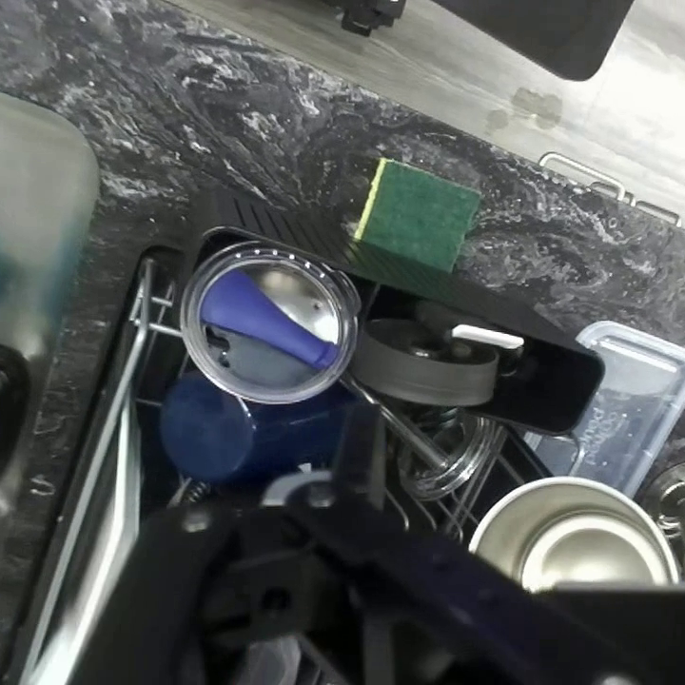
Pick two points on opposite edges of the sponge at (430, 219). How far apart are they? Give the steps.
True size ≈ 8.0 cm
Endpoints: (369, 197), (465, 232)
Size in pixels = sqrt((465 - 369)^2 + (232 - 197)^2) = 102 px
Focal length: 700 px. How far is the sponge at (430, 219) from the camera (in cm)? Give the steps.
Distance from the camera = focal length * true size / size in pixels = 700 * 8.0 / 102 = 54.9 cm
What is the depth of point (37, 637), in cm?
40.0
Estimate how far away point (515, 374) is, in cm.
45.2
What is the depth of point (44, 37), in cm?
42.3
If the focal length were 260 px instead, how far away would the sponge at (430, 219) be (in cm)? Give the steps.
Distance from the camera = focal length * true size / size in pixels = 260 * 8.0 / 102 = 20.4 cm
